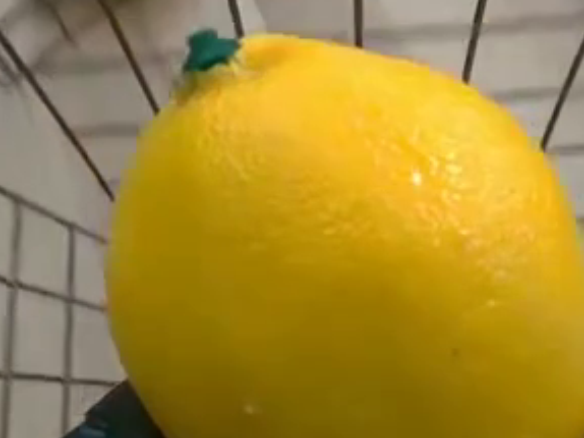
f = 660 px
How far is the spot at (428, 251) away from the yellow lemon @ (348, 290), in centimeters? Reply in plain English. Estimated: 0.8 cm.
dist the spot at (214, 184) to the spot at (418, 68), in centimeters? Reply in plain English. My estimate is 2.7 cm.
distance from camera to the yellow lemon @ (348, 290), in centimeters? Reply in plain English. The yellow lemon @ (348, 290) sits about 6.3 cm away.
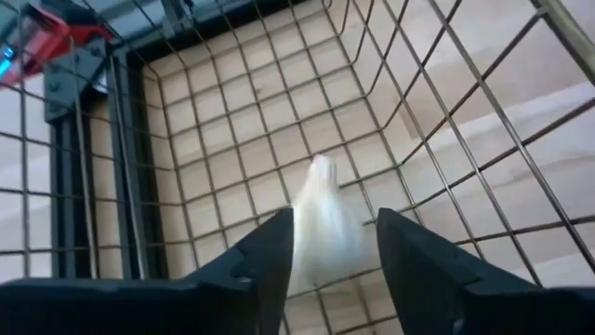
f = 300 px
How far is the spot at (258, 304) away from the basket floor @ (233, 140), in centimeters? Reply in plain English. Estimated: 19.5 cm.
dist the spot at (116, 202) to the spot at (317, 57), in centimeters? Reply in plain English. My estimate is 19.9 cm.
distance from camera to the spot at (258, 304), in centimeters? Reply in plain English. The spot at (258, 304) sits about 6.3 cm away.
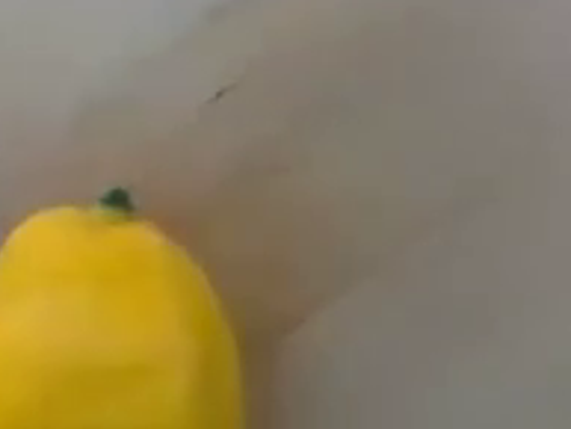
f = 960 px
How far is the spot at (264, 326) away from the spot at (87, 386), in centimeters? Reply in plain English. Estimated: 5.9 cm.
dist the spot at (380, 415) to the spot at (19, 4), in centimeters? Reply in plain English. My estimate is 10.2 cm.
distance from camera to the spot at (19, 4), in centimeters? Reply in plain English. The spot at (19, 4) sits about 17.2 cm away.
